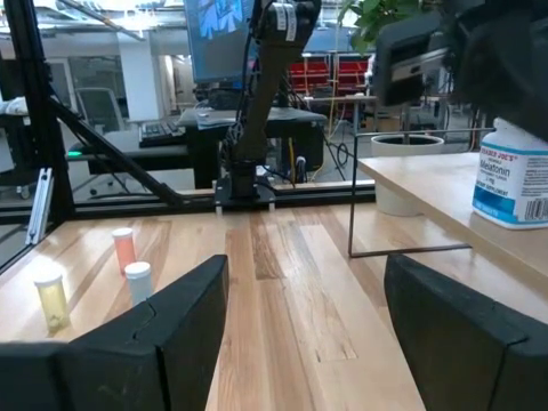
Input: Please report the distance between the lens and point x=15, y=178.
Output: Close to 4.15 metres.
Input: Please report the distance between the lens and point x=298, y=280.
Output: Close to 0.50 metres.
Input: Please report the distance between the lens and point x=176, y=104.
Output: Close to 4.32 metres.
Input: Please report the distance between the lens and point x=215, y=109.
Output: Close to 1.57 metres.
Input: Please report the distance between the lens and point x=122, y=26.
Output: Close to 3.97 metres.
